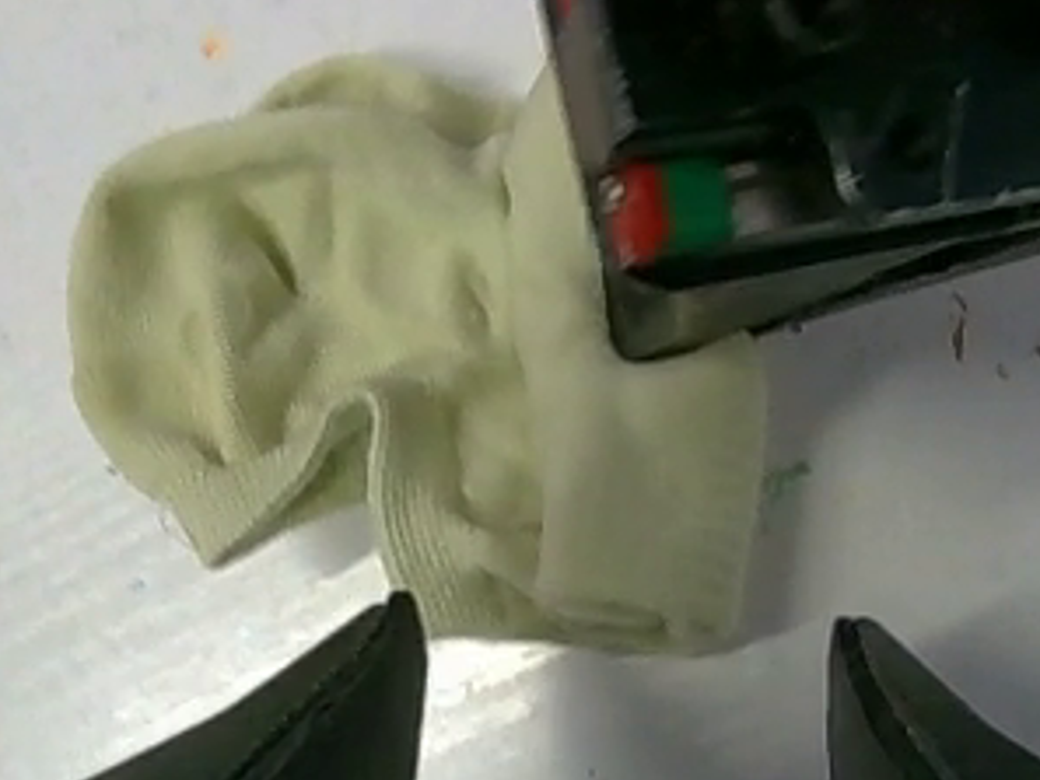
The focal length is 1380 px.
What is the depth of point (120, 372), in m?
0.180
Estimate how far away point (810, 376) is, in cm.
18.4
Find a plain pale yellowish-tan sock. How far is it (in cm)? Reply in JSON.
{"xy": [337, 295], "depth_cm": 18.2}
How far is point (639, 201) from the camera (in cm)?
8.0
